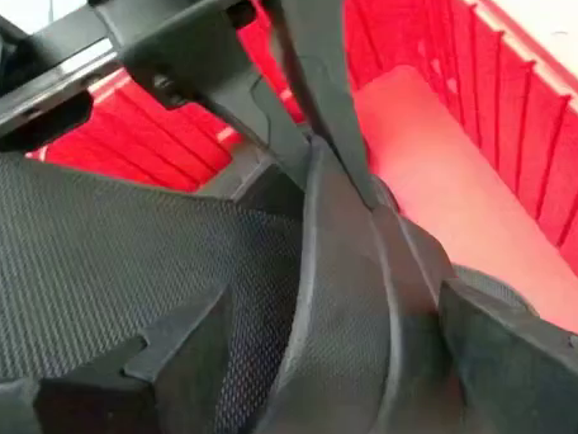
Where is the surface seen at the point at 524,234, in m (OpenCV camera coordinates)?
(0.219, 0.016, 0.373)

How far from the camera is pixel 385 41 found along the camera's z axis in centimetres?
44.8

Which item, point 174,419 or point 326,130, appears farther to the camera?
point 326,130

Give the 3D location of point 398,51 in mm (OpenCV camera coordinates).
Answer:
(124, -187, 461)

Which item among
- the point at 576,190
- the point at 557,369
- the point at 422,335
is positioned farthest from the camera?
the point at 576,190

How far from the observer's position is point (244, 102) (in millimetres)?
122

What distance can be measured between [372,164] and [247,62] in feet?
1.139

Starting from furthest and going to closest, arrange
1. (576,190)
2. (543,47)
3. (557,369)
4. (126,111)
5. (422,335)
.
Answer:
(126,111), (576,190), (543,47), (422,335), (557,369)

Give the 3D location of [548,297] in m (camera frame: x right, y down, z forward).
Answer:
(0.227, 0.071, 0.349)

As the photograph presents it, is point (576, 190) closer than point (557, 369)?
No

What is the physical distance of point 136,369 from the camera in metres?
0.062

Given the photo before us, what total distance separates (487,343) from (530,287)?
0.326 metres

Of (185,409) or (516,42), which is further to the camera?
(516,42)

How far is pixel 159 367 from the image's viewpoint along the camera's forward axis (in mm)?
63

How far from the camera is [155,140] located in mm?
440

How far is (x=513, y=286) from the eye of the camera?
0.361 meters

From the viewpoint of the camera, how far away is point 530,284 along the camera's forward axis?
357 mm

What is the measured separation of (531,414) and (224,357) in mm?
65

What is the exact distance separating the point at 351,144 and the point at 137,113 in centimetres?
34.1

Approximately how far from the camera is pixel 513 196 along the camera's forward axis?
0.386 m

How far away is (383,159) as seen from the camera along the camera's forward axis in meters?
0.447

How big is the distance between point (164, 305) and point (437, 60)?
37.2 centimetres

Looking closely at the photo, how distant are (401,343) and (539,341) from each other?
37 millimetres
